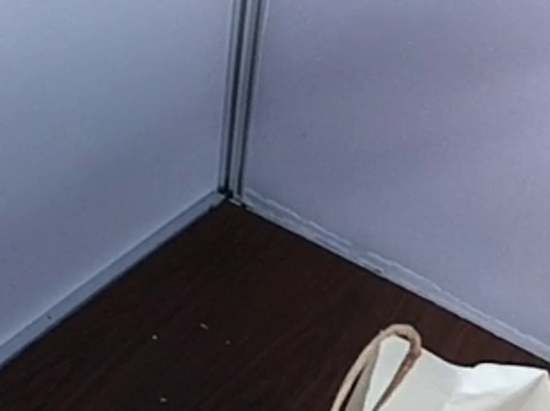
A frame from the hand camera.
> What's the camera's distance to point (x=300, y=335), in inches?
26.7 inches
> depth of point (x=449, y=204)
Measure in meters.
0.742 meters
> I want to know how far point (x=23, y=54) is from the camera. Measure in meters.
0.510 meters
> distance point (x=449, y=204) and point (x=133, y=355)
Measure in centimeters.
42.8 centimeters
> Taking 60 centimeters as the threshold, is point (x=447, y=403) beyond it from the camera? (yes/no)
no
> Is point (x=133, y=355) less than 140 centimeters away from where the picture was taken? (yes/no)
yes
